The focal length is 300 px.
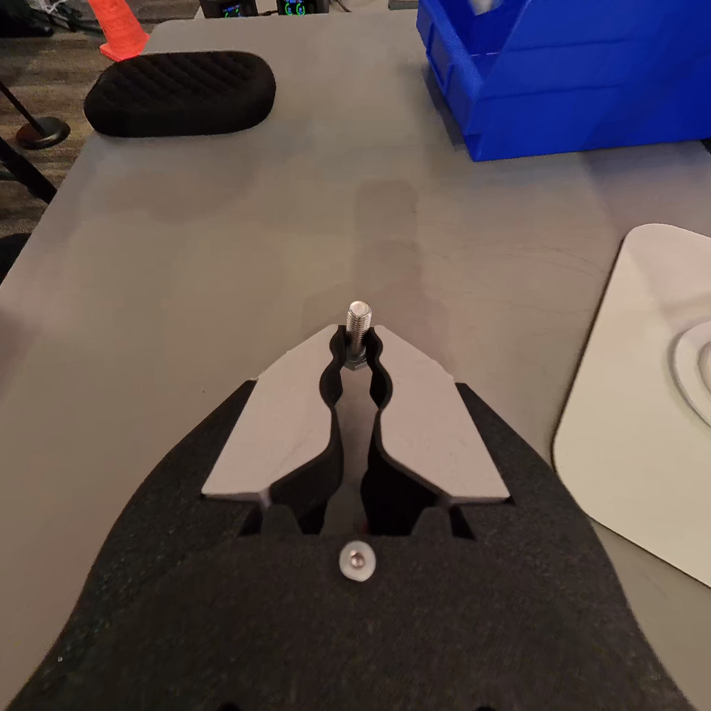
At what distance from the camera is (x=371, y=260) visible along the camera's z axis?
8.75 inches

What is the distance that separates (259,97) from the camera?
0.292 meters

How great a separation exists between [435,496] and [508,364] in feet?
0.476

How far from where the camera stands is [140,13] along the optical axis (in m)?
2.184

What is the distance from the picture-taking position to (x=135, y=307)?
20.9cm

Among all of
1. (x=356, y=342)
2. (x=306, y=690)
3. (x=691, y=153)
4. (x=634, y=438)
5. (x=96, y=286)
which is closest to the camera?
(x=306, y=690)

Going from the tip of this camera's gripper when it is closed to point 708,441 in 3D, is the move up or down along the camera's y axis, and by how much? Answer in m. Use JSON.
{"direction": "down", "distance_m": 0.056}

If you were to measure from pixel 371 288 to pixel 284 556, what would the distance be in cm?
18.2

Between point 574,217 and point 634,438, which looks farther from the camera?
point 574,217

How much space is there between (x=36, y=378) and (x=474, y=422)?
25.6 centimetres

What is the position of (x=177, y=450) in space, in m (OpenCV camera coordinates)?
(-0.042, 0.022, 0.070)

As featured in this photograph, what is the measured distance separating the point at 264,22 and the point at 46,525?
588 mm

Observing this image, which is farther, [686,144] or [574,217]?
[686,144]

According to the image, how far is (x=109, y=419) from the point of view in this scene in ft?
0.575

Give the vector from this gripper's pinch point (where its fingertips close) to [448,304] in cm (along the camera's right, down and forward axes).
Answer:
(6.3, -2.3, 6.1)

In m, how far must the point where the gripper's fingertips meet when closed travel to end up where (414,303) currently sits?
0.077

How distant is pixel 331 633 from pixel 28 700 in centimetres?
4.0

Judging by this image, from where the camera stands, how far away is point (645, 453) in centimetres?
15.6

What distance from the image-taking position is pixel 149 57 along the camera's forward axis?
32.1 cm

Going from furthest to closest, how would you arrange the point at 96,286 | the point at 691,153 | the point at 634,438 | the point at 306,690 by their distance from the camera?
the point at 691,153 > the point at 96,286 > the point at 634,438 > the point at 306,690

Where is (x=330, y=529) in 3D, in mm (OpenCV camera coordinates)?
(-13, 87, 149)

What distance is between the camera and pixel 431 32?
0.279 metres

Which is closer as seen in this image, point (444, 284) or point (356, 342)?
point (356, 342)

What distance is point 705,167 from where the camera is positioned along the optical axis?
25.4cm

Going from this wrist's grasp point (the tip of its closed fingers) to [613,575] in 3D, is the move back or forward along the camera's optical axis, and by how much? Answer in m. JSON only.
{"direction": "back", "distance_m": 0.091}

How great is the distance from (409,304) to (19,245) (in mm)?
387

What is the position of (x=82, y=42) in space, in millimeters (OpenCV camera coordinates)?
(-1854, -2128, 2027)
